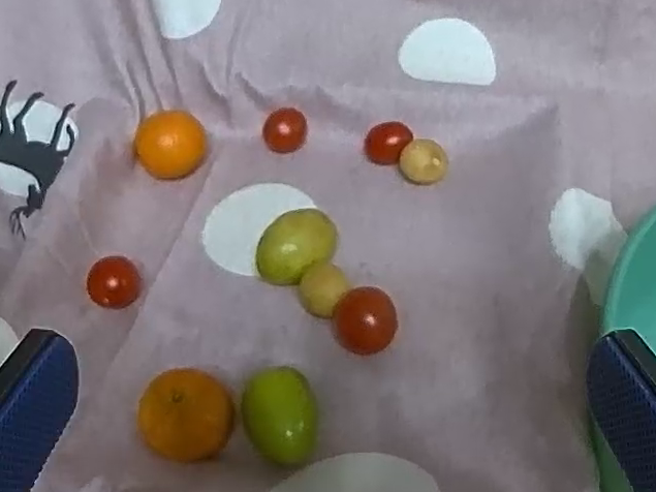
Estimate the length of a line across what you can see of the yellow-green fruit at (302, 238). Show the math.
True size ≈ 4.6 cm
Opposite edges: (257, 271), (329, 219)
Apparent size = √((329 - 257)² + (271 - 219)²) = 89 px
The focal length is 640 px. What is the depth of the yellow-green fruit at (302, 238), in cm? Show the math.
Distance from the camera = focal length · true size / apparent size = 640 · 4.6 / 89 = 33.1 cm
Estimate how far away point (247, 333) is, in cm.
31.1
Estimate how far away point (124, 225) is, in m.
0.371
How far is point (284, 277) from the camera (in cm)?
32.2
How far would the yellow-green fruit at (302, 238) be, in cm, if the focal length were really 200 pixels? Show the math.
Distance from the camera = focal length · true size / apparent size = 200 · 4.6 / 89 = 10.3 cm
